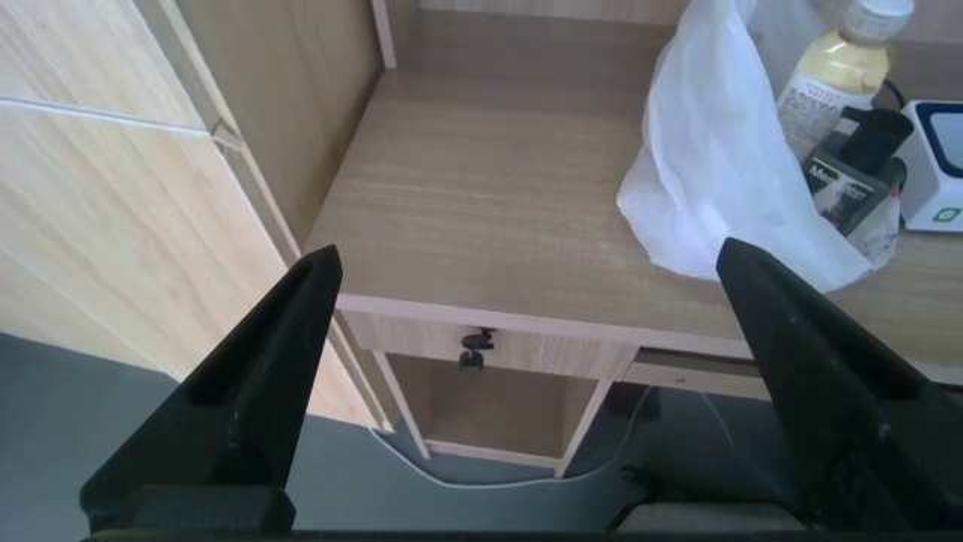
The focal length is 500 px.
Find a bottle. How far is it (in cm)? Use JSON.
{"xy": [844, 66], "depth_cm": 37.4}
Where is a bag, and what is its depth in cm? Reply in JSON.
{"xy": [713, 185], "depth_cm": 38.4}
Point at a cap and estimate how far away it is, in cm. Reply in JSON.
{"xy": [877, 27], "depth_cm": 35.2}
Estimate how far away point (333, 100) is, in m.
0.52
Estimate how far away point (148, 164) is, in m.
0.42
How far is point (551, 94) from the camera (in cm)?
57.0
